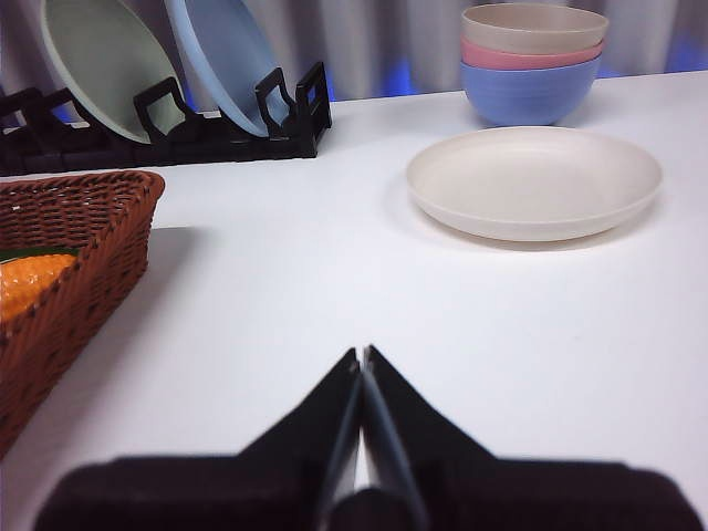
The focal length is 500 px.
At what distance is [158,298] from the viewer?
36.1 cm

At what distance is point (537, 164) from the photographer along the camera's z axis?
1.535ft

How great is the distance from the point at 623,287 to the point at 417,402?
267 mm

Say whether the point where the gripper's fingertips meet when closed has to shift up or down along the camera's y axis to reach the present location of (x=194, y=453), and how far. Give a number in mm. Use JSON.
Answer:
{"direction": "down", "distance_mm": 63}

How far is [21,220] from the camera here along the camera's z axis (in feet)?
1.319

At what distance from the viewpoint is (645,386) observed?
0.250m

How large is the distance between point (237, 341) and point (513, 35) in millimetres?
380

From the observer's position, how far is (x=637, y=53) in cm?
68.2

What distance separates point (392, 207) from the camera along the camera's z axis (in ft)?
1.464

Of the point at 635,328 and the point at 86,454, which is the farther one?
the point at 635,328

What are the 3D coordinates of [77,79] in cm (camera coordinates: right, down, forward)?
(-30.6, -19.9, 53.8)

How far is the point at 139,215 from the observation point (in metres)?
0.341

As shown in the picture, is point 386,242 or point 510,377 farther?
point 386,242

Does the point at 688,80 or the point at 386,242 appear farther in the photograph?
the point at 688,80

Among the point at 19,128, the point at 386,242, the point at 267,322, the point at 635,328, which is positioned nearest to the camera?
the point at 635,328

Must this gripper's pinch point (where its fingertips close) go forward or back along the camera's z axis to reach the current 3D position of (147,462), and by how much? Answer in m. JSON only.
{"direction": "back", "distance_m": 0.066}

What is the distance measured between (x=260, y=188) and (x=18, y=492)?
13.37 inches

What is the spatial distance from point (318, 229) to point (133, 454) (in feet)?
0.750

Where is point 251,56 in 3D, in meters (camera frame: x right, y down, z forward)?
(-0.138, -0.258, 0.622)

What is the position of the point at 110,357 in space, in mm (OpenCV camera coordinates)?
(-157, 58, 311)

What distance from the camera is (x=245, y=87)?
587 millimetres

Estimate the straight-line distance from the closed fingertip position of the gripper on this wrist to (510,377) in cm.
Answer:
16.3

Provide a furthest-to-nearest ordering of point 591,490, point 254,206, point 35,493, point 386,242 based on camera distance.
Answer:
1. point 254,206
2. point 386,242
3. point 35,493
4. point 591,490

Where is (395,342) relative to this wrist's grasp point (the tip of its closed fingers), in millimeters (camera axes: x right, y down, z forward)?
(18, 17, 173)

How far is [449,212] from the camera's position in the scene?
367mm

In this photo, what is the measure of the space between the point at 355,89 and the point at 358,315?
1.728 feet

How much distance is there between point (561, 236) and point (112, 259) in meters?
0.296
